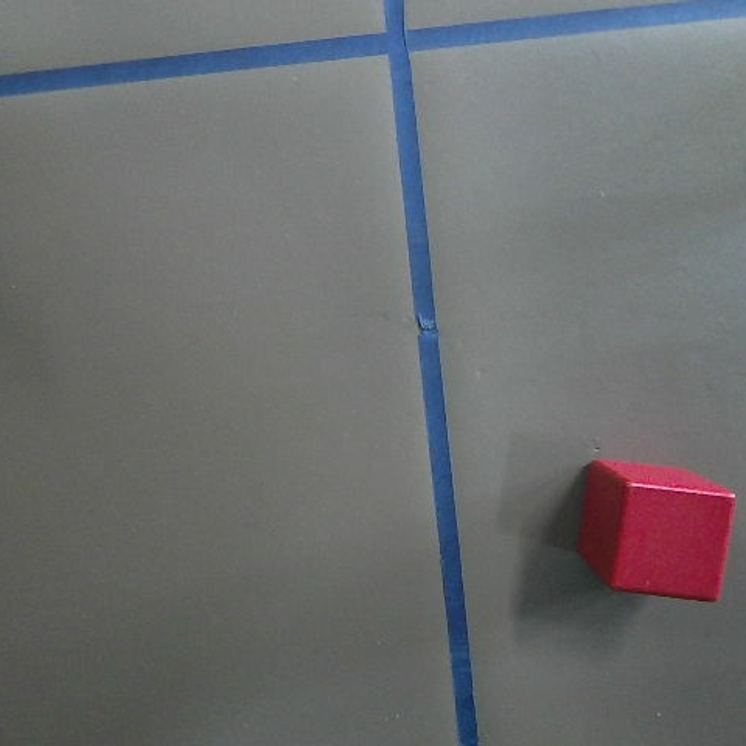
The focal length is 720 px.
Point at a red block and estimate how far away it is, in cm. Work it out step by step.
Pixel: (656, 521)
Edge pixels: (581, 520), (729, 540)
Apparent size = sqrt((729 - 581)^2 + (540 - 520)^2) = 149 px
Actual size: about 6.5 cm
Depth = focal length * actual size / apparent size = 720 * 6.5 / 149 = 31.4 cm
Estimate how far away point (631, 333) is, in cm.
35.0
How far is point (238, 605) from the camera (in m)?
0.358
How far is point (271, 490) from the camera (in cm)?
35.3
